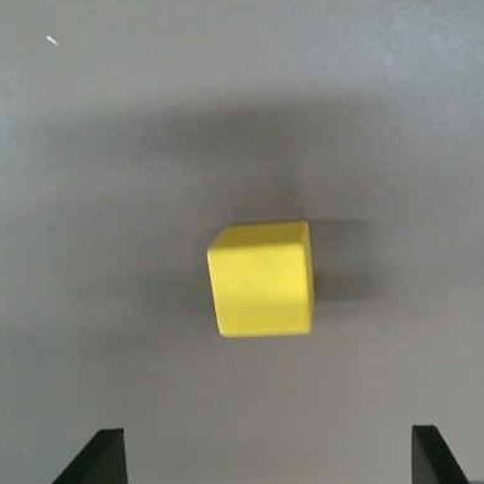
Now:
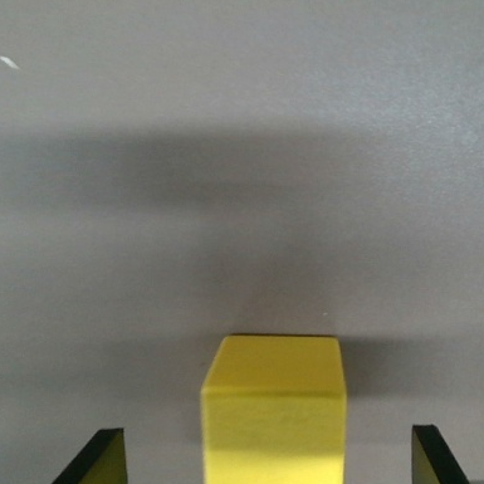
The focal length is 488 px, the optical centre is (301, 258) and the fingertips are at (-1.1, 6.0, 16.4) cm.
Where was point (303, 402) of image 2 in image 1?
[276, 254]
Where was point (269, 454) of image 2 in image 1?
[257, 294]
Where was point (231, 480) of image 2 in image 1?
[234, 315]
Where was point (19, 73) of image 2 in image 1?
[61, 48]
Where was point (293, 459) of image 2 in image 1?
[273, 296]
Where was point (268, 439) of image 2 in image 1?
[254, 283]
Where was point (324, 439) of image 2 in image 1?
[293, 280]
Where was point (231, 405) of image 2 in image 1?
[227, 259]
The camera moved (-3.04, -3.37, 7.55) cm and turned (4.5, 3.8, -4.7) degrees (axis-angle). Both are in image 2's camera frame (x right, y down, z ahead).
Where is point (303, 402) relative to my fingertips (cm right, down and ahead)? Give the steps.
Same point in image 1: (276, 254)
Lens distortion: small
Without the rotation = (276, 254) rotated by (-4.5, -3.8, 4.7) degrees = (242, 289)
Disparity in y = 289 − 402 = -113 px
Pixels from centre = 289 − 258 = 31 px
Depth = (focal length × move down − pixels from centre × move ahead) / disparity = (488 × (-3.37) − 31 × 7.55) / (-113) = (-1644.56 − 234.05) / (-113) = -1878.61 / (-113) = 16.6 cm
Right of the camera = (x − centre x) × depth / focal length = (303 − 301) × 16.6 / 488 = 0.1 cm
Down from the camera = (y − centre y) × depth / focal length = (402 − 258) × 16.6 / 488 = 4.9 cm
Offset = (right, down, depth) − fingertips = (0.1, 4.9, 16.6) − (-1.1, 6.0, 16.4) = (1.2, -1.1, 0.2) cm
If I closed now, would that point be between the fingertips? maybe
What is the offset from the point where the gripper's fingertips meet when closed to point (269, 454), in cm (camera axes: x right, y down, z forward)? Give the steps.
Same point in image 1: (257, 294)
Lens distortion: small
Without the rotation = (257, 294) rotated by (-4.5, -3.8, 4.7) degrees = (219, 328)
Disparity in y = 328 − 454 = -126 px
Pixels from centre = 328 − 258 = 70 px
Depth = (focal length × move down − pixels from centre × move ahead) / disparity = (488 × (-3.37) − 70 × 7.55) / (-126) = (-1644.56 − 528.5) / (-126) = -2173.06 / (-126) = 17.2 cm
Right of the camera = (x − centre x) × depth / focal length = (269 − 301) × 17.2 / 488 = -1.1 cm
Down from the camera = (y − centre y) × depth / focal length = (454 − 258) × 17.2 / 488 = 6.9 cm
Offset = (right, down, depth) − fingertips = (-1.1, 6.9, 17.2) − (-1.1, 6.0, 16.4) = (0.0, 0.9, 0.8) cm
If I closed now, would that point be between the fingertips? maybe
